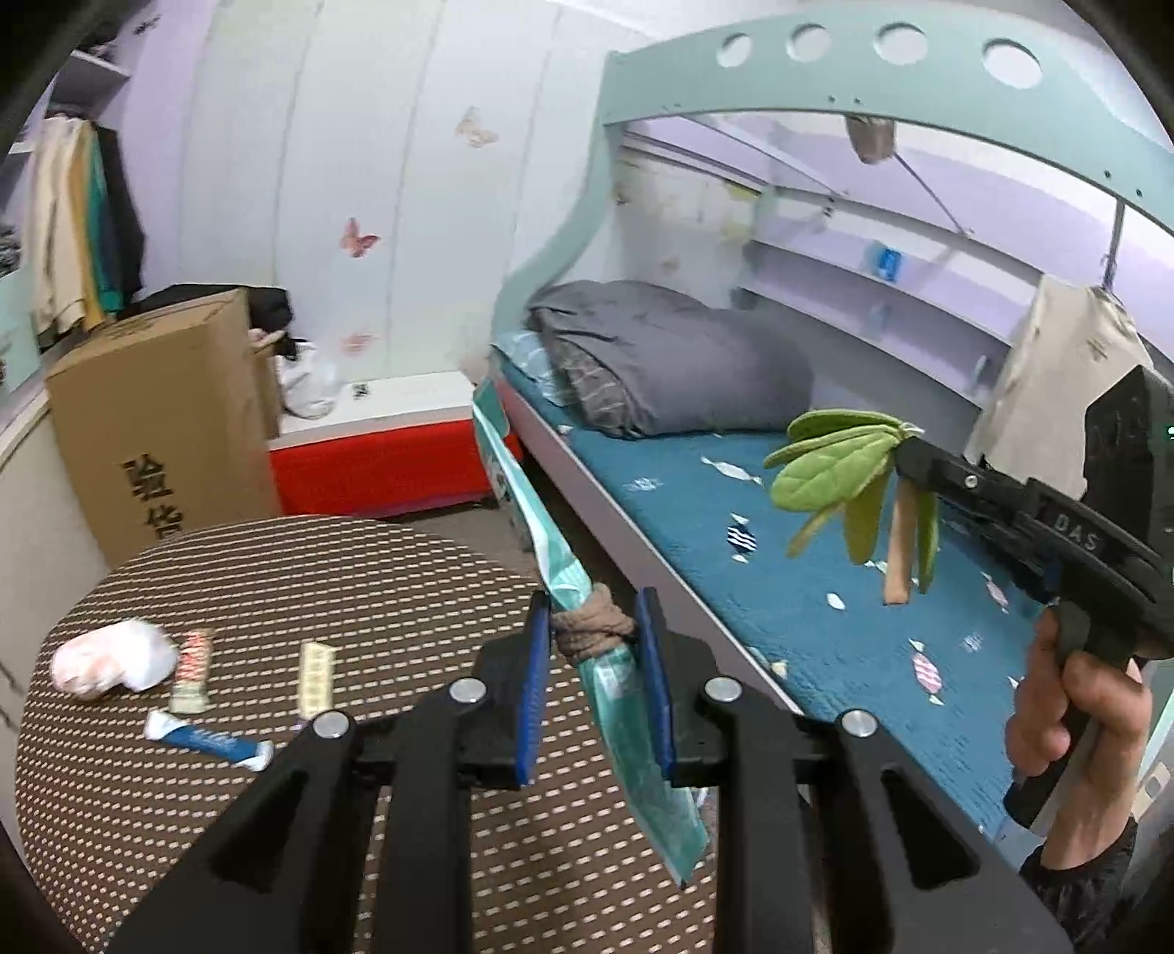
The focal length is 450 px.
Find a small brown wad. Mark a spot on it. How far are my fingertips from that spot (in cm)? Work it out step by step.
Where the fingertips would meet: pixel (590, 606), depth: about 13.1 cm
Small brown wad: pixel (591, 632), depth: about 11.0 cm
Ahead = object depth - fingertip depth = 11.0 - 13.1 = -2.1 cm
Right of the fingertips: about 0.0 cm
Down from the fingertips: about 0.1 cm
Total distance = sqrt(ahead^2 + right^2 + down^2) = sqrt((-2.1)^2 + 0.0^2 + 0.1^2) = 2.1 cm
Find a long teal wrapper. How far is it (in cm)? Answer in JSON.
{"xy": [543, 544], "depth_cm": 12.4}
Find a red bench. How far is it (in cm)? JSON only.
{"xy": [381, 456], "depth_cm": 120.9}
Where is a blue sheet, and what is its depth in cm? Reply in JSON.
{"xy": [807, 588], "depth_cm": 81.8}
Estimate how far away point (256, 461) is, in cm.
81.0
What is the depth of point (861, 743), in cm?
5.9
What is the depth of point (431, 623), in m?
0.315
